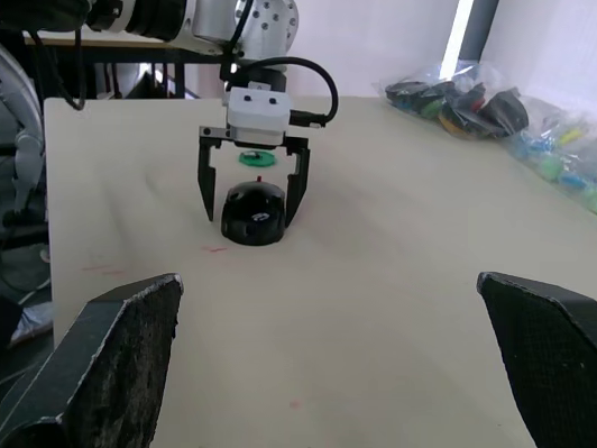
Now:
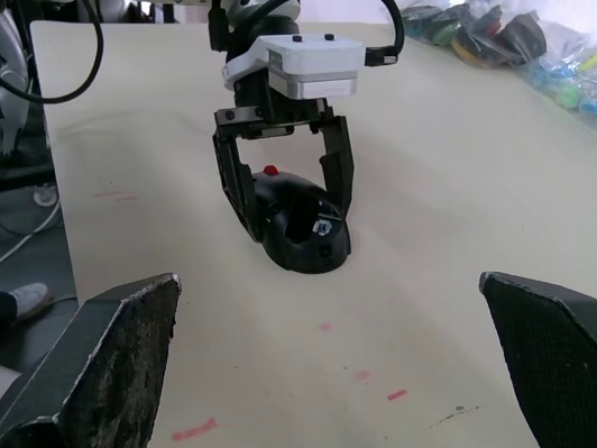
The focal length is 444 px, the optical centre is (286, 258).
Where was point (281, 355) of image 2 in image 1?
[247, 434]
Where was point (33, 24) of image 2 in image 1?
[47, 101]
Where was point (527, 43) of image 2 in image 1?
[510, 117]
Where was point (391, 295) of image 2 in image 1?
[361, 372]
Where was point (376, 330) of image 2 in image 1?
[343, 409]
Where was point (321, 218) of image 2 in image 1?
moved
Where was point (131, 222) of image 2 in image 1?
hidden
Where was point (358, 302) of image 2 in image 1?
[328, 379]
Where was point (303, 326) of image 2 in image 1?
[272, 403]
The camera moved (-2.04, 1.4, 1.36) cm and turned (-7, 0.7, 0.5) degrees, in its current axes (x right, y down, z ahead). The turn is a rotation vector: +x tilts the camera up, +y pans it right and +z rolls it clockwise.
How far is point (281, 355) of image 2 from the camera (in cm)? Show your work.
Same point in image 1: (247, 434)
Lens distortion: small
Without the rotation = (247, 434) rotated by (7, -0.7, -0.5) degrees = (244, 374)
Parallax in x = 244 − 281 = -37 px
Pixels from centre = 244 − 286 = -42 px
Depth = (focal length × move right − pixels from centre × move ahead) ÷ parallax = (444 × (-2.04) − (-42) × 1.36) ÷ (-37) = (-905.76 − (-57.12)) ÷ (-37) = -848.64 ÷ (-37) = 22.9 cm
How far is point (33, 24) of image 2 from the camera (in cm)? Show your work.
Same point in image 1: (47, 101)
Lens distortion: small
Without the rotation = (47, 101) rotated by (7, -0.7, -0.5) degrees = (25, 38)
Parallax in y = 38 − 24 = 14 px
Pixels from centre = 38 − 258 = -220 px
Depth = (focal length × move down − pixels from centre × move ahead) ÷ parallax = (444 × 1.4 − (-220) × 1.36) ÷ 14 = (621.6 − (-299.2)) ÷ 14 = 920.8 ÷ 14 = 65.8 cm
